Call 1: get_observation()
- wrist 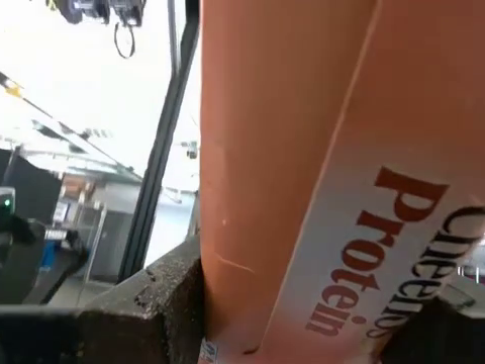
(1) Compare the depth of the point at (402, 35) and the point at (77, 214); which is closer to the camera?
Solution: the point at (402, 35)
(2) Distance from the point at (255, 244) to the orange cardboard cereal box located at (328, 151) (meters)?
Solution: 0.025 m
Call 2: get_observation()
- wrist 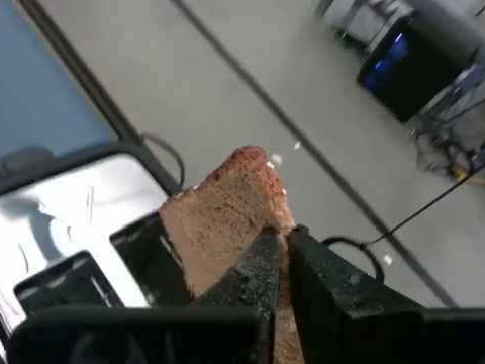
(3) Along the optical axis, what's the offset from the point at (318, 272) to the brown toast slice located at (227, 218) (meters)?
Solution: 0.048 m
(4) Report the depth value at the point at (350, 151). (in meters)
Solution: 1.840 m
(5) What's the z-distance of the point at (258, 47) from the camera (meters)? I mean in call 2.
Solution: 2.074 m
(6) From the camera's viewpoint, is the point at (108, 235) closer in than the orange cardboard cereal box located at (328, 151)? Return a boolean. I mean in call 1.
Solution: false
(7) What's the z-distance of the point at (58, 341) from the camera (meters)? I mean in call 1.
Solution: 0.035 m
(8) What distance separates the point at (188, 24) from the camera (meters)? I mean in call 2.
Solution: 1.955 m
